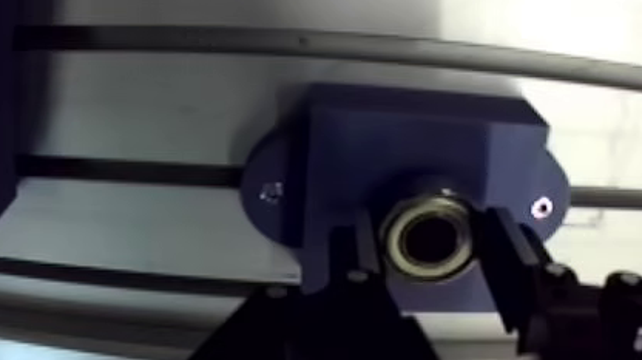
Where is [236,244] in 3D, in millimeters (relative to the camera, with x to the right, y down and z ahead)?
(-32, 25, 224)

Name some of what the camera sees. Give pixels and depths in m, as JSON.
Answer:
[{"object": "matt blue plastic housing", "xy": [411, 144], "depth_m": 0.178}, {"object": "glossy metal bearing", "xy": [434, 237], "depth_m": 0.181}]

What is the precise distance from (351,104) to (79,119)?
99 millimetres

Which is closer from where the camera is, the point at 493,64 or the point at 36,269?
the point at 493,64

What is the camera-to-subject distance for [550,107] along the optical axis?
198 mm

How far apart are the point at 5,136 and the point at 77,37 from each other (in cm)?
4.4

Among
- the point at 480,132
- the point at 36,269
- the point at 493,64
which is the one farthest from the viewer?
the point at 36,269

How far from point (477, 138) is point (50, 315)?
0.196 m

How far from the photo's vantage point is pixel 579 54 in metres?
0.188

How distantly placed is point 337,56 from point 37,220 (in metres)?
0.135

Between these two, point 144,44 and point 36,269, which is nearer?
point 144,44

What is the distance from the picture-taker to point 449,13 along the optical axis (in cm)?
18.3

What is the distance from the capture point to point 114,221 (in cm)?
21.9

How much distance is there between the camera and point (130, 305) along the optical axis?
23.9 centimetres

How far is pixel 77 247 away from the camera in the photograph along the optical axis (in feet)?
0.739

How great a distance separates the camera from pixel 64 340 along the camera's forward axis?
23.7cm

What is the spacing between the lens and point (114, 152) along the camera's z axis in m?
0.205

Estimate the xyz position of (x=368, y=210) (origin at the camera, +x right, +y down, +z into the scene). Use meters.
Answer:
(0.015, 0.010, 0.185)
